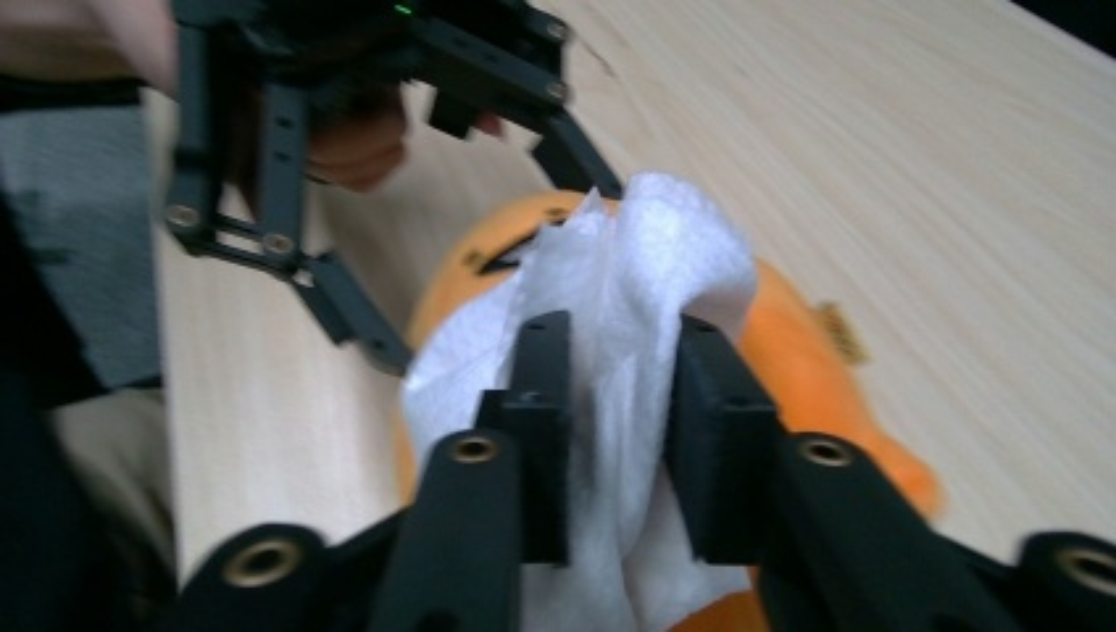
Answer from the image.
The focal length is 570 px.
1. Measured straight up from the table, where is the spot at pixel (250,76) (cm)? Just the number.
10.7
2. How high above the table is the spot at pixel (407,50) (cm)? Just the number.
11.0
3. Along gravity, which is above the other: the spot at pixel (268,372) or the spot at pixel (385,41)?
spot at pixel (385,41)
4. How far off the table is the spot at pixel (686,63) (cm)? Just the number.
0.0
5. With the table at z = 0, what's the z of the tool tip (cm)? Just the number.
10.7
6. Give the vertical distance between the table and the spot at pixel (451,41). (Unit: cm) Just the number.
11.1
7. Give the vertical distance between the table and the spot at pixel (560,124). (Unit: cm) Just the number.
8.9
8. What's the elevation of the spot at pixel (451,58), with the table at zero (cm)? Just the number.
10.8
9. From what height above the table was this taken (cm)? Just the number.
20.2
